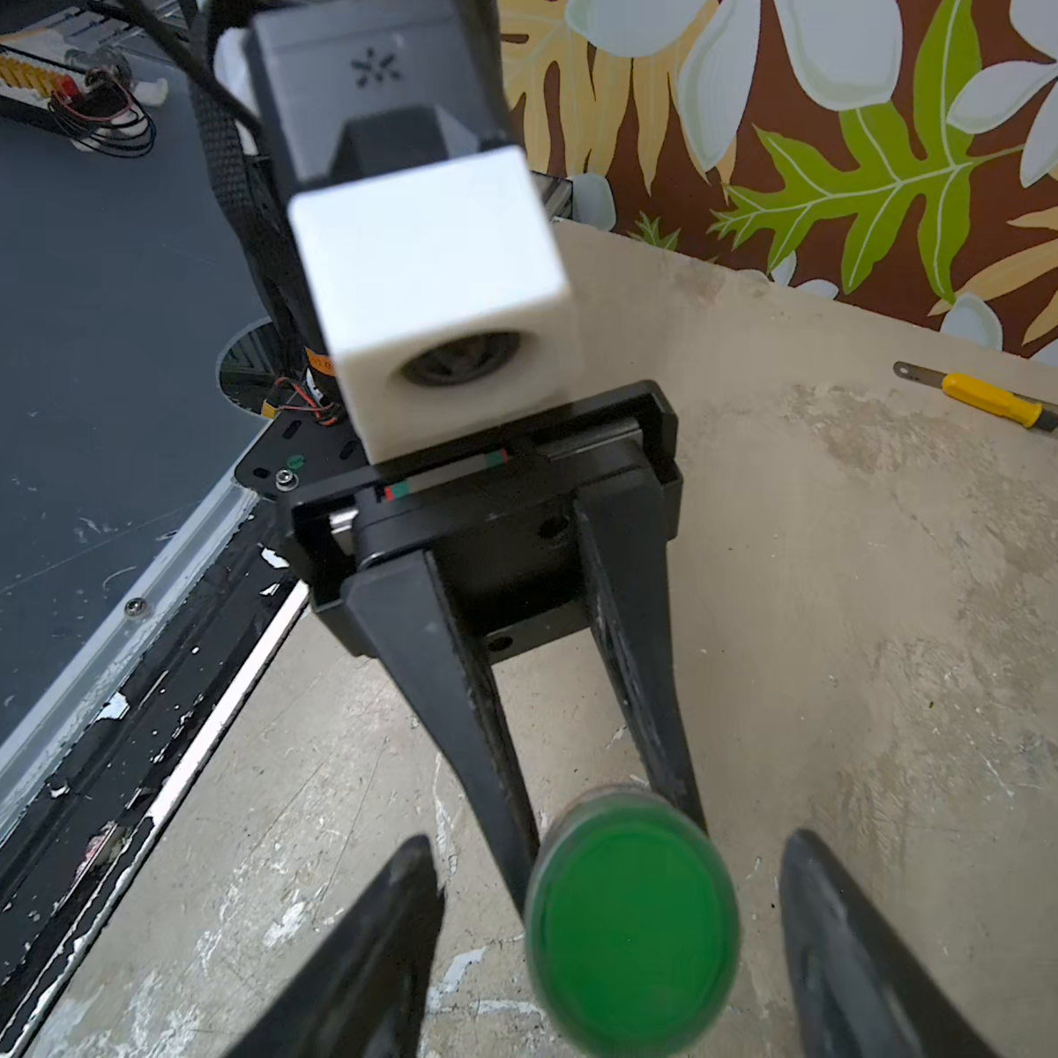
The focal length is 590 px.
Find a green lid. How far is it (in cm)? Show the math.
Position in the image: (630, 890)
Endpoints: (525, 921), (737, 921)
Size in the image = 737 - 525 = 212 px
Actual size ~ 3.2 cm
Depth = focal length * actual size / size in the image = 590 * 3.2 / 212 = 8.9 cm
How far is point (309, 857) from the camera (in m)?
0.28
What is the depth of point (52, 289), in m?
0.44
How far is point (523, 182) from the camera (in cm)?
7.5
